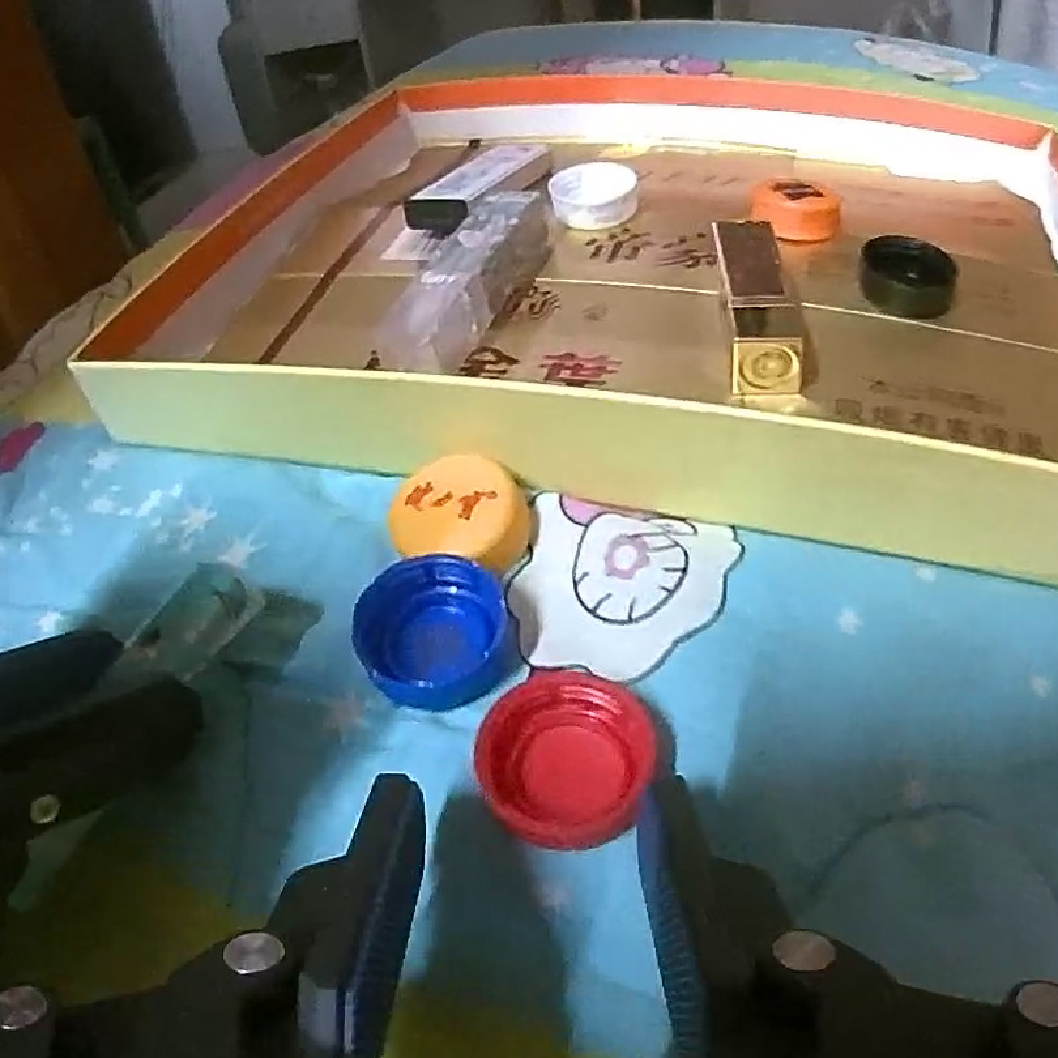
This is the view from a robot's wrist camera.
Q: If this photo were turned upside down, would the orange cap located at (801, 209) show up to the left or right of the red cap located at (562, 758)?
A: Left.
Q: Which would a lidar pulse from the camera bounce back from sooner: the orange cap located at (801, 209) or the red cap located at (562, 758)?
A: The red cap.
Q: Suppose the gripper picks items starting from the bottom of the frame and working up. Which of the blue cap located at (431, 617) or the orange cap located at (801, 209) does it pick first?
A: The blue cap.
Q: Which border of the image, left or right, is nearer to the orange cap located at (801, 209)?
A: Right.
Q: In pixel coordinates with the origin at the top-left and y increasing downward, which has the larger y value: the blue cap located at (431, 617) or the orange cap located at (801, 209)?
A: The blue cap.
